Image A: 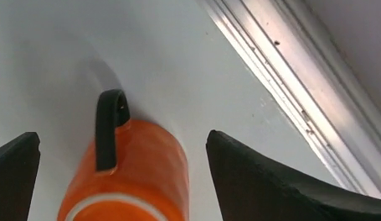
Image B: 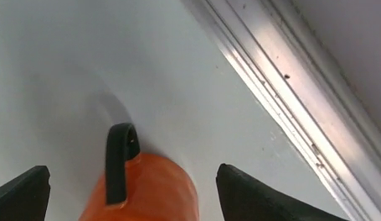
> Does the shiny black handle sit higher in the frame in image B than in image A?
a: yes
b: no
b
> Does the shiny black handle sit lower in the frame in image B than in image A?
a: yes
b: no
a
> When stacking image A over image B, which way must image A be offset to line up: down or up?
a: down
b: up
a
